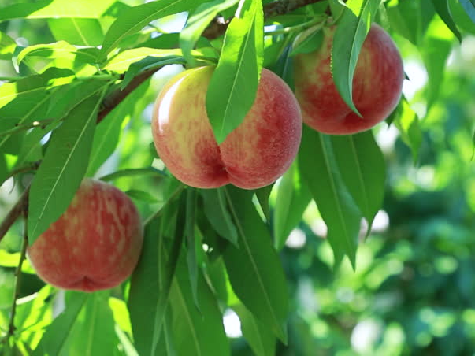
For a two-finger grasp, how wide is the red peach @ <239, 147>, in m? Answer in a sentence.
To fit around the red peach @ <239, 147>, the fingers should spread 0.076 m.
i need the depth for the green leaf @ <64, 162>
(in m) Answer in a sentence.
The estimated depth of the green leaf @ <64, 162> from the camera is 0.743 m.
